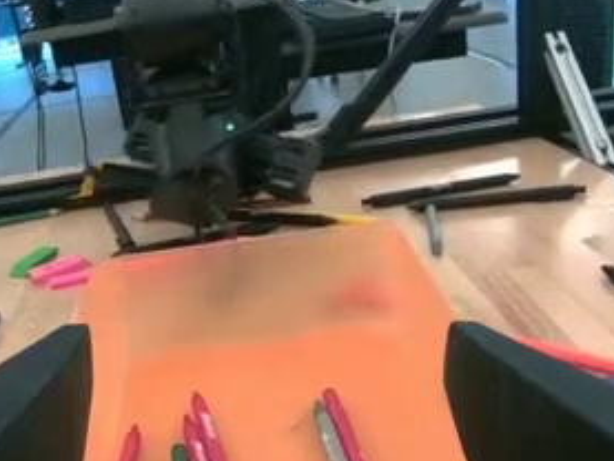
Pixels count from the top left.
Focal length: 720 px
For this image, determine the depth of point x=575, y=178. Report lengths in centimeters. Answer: The camera is 67.0 centimeters from point x=575, y=178.
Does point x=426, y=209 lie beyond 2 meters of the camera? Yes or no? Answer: No
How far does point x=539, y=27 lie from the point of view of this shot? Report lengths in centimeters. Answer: About 75.8 centimeters.
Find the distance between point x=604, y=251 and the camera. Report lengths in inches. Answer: Maybe 20.9 inches.
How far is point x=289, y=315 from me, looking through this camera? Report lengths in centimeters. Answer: It's 48.2 centimeters away.
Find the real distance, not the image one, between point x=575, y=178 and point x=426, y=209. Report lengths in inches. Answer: The distance is about 5.6 inches.
